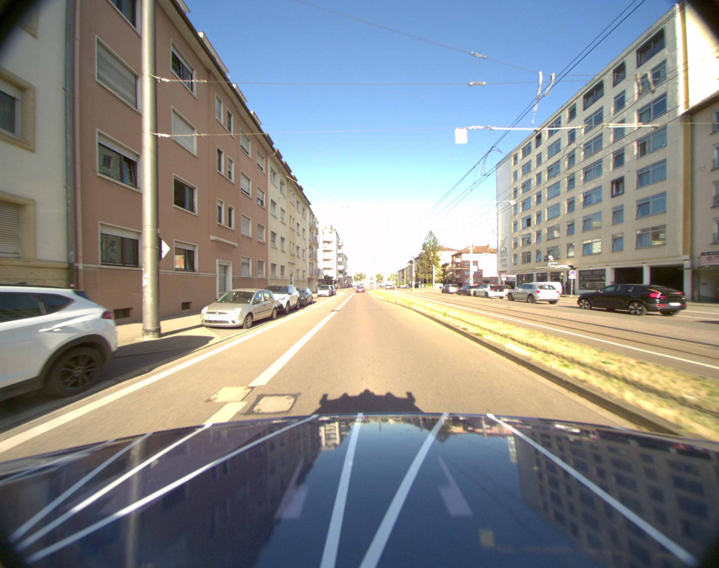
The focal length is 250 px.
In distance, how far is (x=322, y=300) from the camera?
26.9 meters

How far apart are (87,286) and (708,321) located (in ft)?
84.9

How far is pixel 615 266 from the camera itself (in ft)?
86.4

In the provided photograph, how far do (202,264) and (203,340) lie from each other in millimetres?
7671

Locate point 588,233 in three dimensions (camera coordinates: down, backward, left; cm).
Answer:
(-605, -2891, -2602)

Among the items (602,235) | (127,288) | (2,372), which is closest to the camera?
(2,372)

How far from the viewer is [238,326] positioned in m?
8.81

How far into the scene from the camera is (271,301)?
11576 mm

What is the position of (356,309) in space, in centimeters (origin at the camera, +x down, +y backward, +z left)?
(149, -1645, 31)

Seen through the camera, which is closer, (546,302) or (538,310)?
(538,310)

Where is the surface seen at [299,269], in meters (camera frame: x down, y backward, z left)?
(-2.37, -34.70, 8.43)

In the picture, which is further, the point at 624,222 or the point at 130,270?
the point at 624,222

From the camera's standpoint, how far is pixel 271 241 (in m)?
24.6

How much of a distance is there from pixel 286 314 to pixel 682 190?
32360 millimetres

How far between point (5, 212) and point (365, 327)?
409 inches

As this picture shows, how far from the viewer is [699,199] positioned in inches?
776

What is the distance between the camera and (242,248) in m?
18.4

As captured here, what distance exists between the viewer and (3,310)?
318 cm

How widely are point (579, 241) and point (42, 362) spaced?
134 ft

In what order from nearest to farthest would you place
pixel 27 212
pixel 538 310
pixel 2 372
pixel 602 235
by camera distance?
1. pixel 2 372
2. pixel 27 212
3. pixel 538 310
4. pixel 602 235

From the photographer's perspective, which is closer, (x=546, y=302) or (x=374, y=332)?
(x=374, y=332)

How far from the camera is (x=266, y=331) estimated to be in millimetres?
9664

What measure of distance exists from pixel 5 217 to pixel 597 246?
41.7 meters
